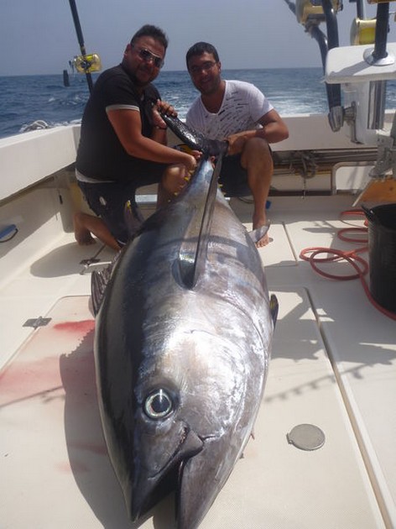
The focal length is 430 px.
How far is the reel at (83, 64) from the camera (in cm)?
266.3
